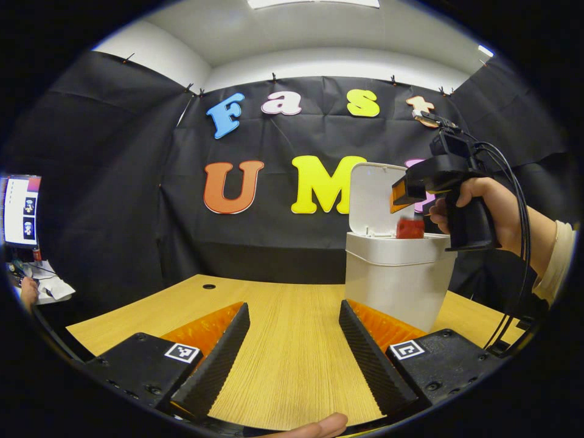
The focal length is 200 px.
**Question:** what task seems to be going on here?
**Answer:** putting a red object into a white bin

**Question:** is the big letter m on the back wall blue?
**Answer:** no, the m is yellow.

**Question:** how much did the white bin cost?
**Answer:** i can't tell the bin's price from a photo.

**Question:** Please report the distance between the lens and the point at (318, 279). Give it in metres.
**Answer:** The depth is 0.723 m.

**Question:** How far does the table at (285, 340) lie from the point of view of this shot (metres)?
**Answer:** The table at (285, 340) sits about 0.336 m away.

